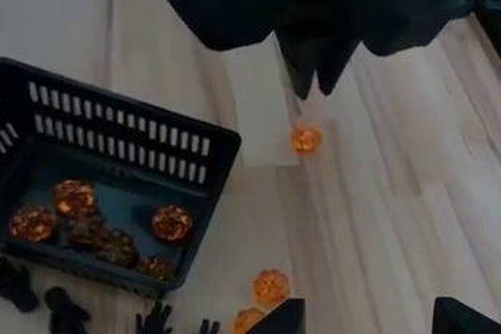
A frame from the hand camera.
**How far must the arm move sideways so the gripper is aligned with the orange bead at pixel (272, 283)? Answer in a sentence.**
Taken left-right from the claw, the orange bead at pixel (272, 283) is located 4 cm left.

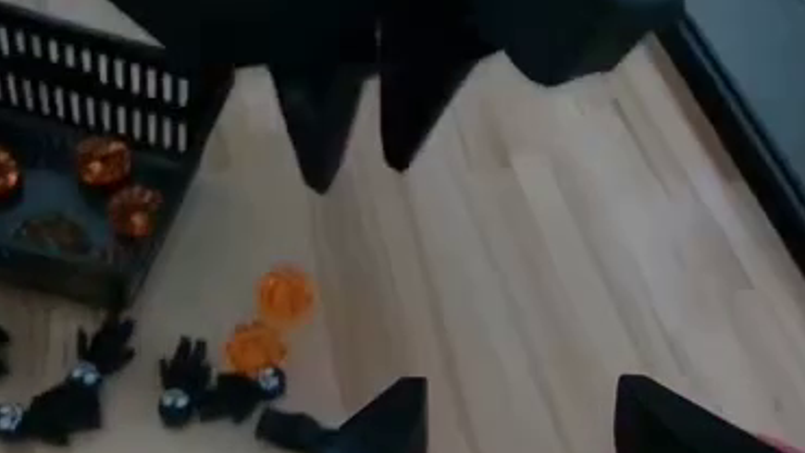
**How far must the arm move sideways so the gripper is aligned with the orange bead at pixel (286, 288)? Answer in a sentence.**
Taken left-right from the claw, the orange bead at pixel (286, 288) is located 8 cm left.

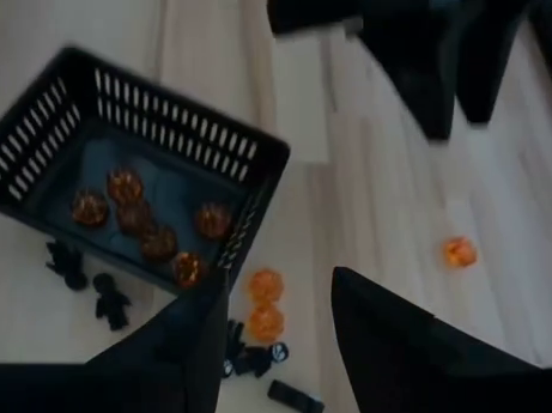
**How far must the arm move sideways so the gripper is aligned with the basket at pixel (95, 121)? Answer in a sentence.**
Taken left-right from the claw, the basket at pixel (95, 121) is located 11 cm left.

